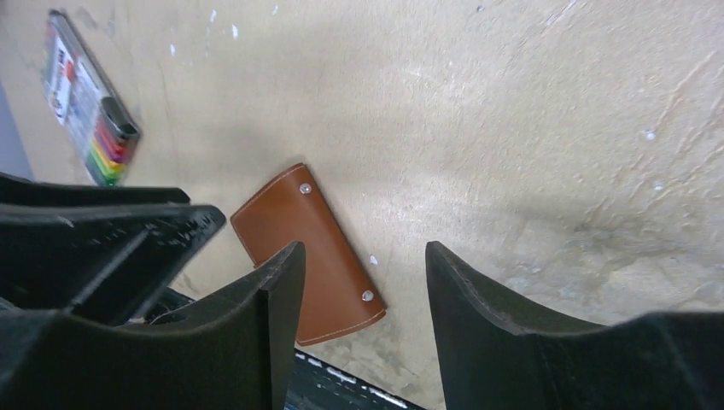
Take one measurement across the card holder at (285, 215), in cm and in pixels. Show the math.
True span ≈ 10.3 cm
Opposite edges: (264, 186), (347, 333)
Span in the image = √((347 - 264)² + (333 - 186)²) = 169 px
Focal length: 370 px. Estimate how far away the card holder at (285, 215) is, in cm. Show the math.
Depth = focal length × true span / span in the image = 370 × 10.3 / 169 = 22.6 cm
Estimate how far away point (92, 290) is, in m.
0.154
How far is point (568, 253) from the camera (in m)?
0.159
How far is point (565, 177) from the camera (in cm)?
15.1
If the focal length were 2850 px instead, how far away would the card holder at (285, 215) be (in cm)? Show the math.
Depth = focal length × true span / span in the image = 2850 × 10.3 / 169 = 173.7 cm
